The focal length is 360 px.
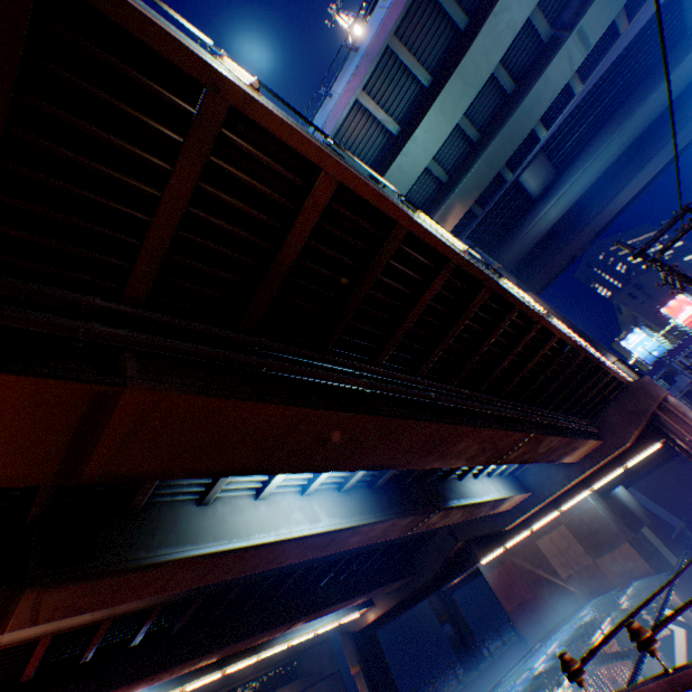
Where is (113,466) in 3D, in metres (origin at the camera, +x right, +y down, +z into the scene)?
(-3.45, 1.79, 5.23)

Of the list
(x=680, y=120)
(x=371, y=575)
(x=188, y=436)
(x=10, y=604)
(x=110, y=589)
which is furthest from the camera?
(x=680, y=120)

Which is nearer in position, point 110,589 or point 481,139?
point 110,589

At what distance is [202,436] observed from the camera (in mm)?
5628

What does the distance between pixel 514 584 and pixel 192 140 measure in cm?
4011

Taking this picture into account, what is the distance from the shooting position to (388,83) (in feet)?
63.4

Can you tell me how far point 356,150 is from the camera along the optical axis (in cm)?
2093

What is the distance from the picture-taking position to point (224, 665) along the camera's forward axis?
20742 mm

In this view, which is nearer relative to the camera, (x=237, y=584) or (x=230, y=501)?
(x=230, y=501)

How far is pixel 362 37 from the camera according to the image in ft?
62.9

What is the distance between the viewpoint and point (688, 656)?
23455 mm

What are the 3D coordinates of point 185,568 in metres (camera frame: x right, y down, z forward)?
(-4.02, 5.55, 8.80)

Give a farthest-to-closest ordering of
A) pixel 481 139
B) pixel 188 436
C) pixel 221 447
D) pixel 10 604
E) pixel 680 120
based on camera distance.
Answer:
1. pixel 680 120
2. pixel 481 139
3. pixel 10 604
4. pixel 221 447
5. pixel 188 436

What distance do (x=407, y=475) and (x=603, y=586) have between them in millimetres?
24853

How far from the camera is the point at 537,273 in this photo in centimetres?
3695

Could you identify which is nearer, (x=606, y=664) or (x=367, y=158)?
(x=367, y=158)

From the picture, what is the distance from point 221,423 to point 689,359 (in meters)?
58.2

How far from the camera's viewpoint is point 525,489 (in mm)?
23486

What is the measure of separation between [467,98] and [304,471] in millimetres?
21680

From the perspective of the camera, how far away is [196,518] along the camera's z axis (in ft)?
30.2

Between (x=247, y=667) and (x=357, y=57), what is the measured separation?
50.4 m

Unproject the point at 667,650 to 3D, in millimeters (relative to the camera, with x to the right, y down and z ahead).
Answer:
(21493, 20373, 24131)

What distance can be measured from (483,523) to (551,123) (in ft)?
93.4
